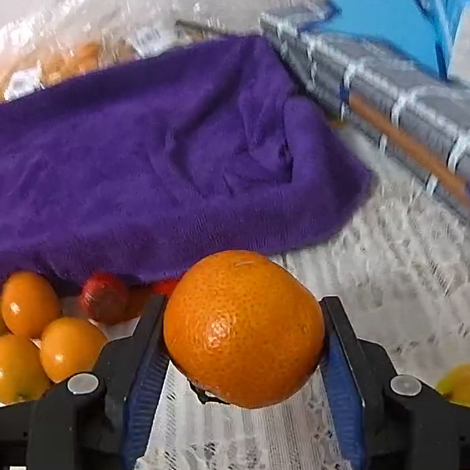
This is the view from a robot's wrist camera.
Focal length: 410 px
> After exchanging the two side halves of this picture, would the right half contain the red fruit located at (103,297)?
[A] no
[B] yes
[B]
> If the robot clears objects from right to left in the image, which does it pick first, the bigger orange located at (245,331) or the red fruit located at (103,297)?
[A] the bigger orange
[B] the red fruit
[A]
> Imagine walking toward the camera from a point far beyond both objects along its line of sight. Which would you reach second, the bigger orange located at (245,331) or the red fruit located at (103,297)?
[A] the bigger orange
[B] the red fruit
[A]
